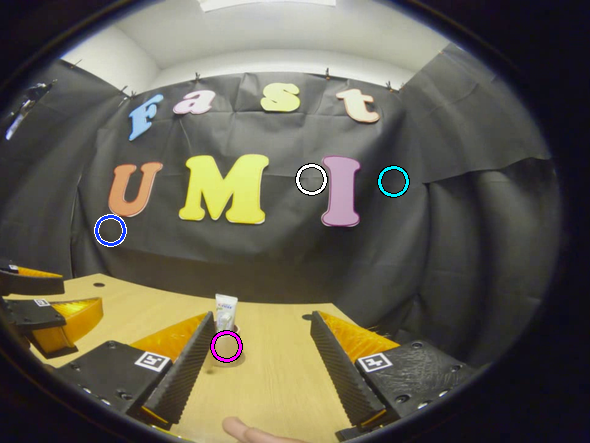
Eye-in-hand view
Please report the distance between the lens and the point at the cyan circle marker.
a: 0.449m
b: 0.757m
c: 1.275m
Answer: b: 0.757m
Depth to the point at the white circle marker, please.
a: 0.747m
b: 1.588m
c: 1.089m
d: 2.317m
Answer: a: 0.747m
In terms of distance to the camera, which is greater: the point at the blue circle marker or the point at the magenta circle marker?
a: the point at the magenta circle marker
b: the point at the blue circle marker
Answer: b: the point at the blue circle marker
